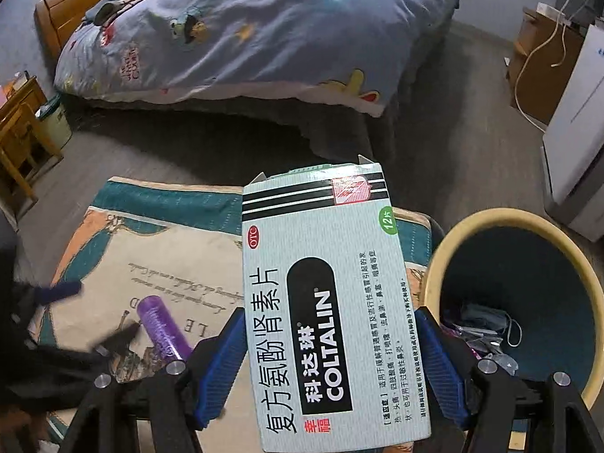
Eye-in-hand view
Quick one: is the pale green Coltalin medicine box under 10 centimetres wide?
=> Yes
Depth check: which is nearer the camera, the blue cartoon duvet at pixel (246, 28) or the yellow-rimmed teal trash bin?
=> The yellow-rimmed teal trash bin
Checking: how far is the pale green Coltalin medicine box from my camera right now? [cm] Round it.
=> 10 centimetres
